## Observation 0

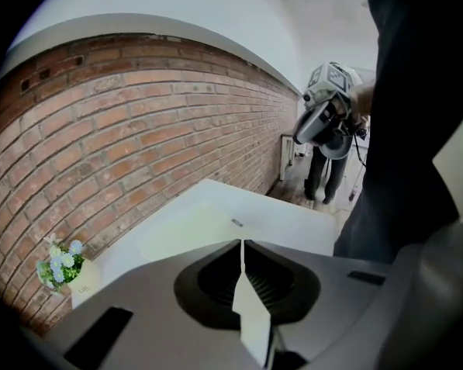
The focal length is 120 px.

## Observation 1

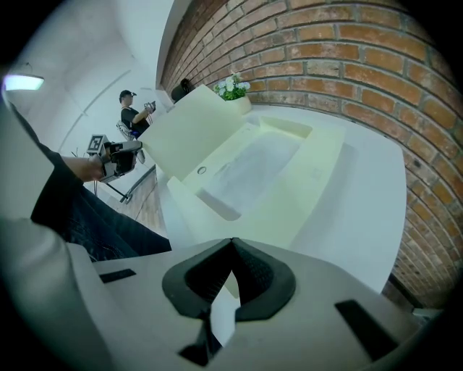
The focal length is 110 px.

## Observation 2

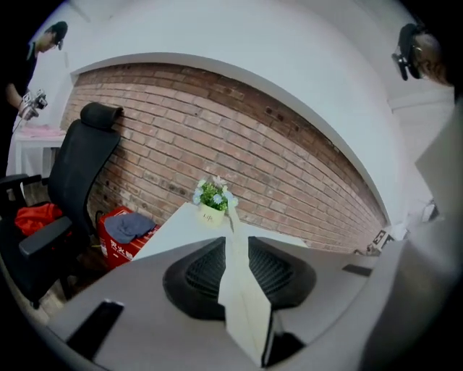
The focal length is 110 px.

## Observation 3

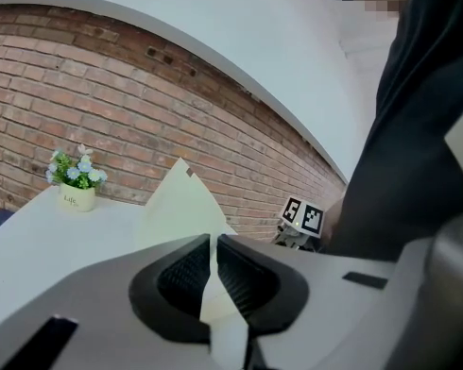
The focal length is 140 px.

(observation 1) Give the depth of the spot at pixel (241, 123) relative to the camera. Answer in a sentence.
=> As far as I can tell, the spot at pixel (241, 123) is 366 mm from the camera.
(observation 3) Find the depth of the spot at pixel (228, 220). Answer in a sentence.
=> The camera sees the spot at pixel (228, 220) at a depth of 881 mm.
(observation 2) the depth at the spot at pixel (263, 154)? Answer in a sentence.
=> The distance from the camera to the spot at pixel (263, 154) is 561 mm.
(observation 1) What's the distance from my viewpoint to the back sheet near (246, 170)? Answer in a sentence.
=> From where the picture was taken, the back sheet near (246, 170) is about 252 mm away.
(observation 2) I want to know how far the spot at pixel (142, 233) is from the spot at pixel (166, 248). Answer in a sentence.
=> From the spot at pixel (142, 233) to the spot at pixel (166, 248) it is 318 mm.
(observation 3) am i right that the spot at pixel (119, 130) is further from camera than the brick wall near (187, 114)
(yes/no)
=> No
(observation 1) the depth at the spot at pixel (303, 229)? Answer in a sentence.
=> From the lens, the spot at pixel (303, 229) is about 140 mm away.
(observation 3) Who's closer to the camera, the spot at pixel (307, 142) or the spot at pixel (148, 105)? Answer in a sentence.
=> Comparing the spot at pixel (307, 142) and the spot at pixel (148, 105), the smaller distance from the camera belongs to the spot at pixel (148, 105).
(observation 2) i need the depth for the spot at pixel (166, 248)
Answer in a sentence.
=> The camera's distance to the spot at pixel (166, 248) comes out to 249 mm.
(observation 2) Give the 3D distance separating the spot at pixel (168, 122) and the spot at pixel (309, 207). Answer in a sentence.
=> The spot at pixel (168, 122) and the spot at pixel (309, 207) are 1002 mm apart.
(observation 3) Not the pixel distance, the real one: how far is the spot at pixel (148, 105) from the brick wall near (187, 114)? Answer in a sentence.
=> Going straight from the spot at pixel (148, 105) to the brick wall near (187, 114) covers 168 mm.
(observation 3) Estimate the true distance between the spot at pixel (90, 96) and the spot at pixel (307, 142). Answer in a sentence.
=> Between the spot at pixel (90, 96) and the spot at pixel (307, 142), the distance is 1452 mm.
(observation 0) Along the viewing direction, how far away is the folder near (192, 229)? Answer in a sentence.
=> Looking through the camera, the folder near (192, 229) is about 364 mm away.
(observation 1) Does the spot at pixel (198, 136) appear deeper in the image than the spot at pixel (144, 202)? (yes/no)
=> No
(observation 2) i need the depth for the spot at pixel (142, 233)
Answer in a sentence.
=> The estimated depth of the spot at pixel (142, 233) from the camera is 420 mm.
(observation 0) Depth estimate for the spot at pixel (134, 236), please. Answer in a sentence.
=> Relative to the camera, the spot at pixel (134, 236) sits at a depth of 352 mm.
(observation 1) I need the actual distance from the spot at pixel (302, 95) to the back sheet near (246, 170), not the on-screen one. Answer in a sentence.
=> Measured point to point, the spot at pixel (302, 95) and the back sheet near (246, 170) are 388 mm apart.
